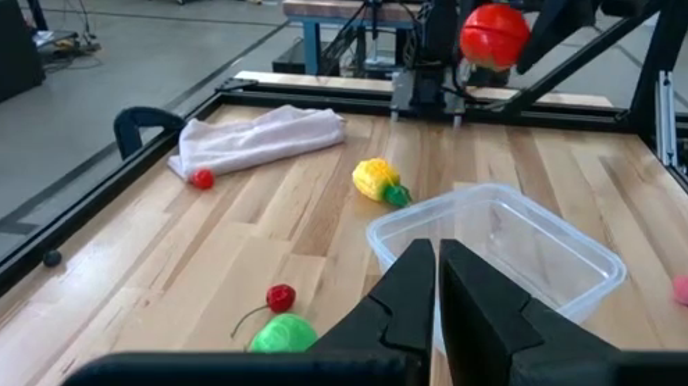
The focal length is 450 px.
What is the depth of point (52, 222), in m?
0.46
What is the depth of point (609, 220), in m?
0.55
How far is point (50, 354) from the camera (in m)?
0.35
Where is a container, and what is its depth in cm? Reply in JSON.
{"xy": [560, 265], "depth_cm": 42.2}
